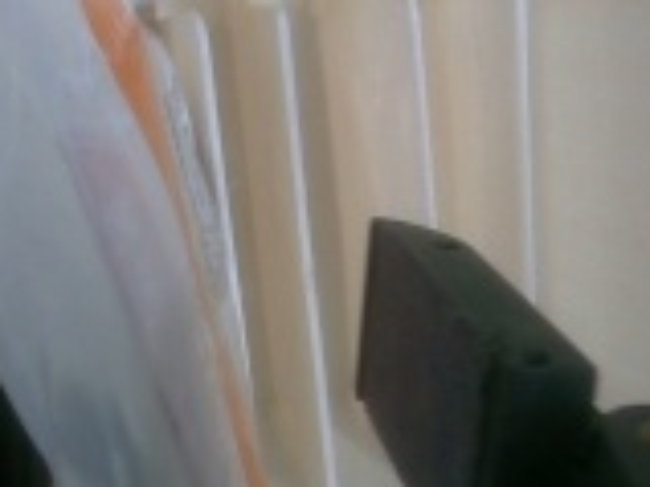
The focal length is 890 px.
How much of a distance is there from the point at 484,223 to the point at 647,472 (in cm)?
22.6

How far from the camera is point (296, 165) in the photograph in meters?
0.270

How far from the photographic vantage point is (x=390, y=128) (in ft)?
0.910

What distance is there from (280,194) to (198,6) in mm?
61

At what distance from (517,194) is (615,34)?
0.061m

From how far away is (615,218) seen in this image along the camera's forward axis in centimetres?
27.3

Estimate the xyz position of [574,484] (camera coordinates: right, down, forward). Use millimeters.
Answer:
(20, 20, 80)

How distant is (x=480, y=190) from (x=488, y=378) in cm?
21.6

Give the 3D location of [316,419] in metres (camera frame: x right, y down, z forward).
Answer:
(-0.004, 0.057, 0.296)

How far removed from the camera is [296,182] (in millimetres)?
272

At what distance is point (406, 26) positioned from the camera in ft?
0.885

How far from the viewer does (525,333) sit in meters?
0.083

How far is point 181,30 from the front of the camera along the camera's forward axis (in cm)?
25.0

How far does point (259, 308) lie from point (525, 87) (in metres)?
0.103

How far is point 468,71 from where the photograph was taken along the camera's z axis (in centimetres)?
27.9

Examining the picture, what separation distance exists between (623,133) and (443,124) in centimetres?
4.9

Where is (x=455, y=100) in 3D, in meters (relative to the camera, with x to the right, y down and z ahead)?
(0.037, -0.043, 0.281)

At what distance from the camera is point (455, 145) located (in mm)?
285
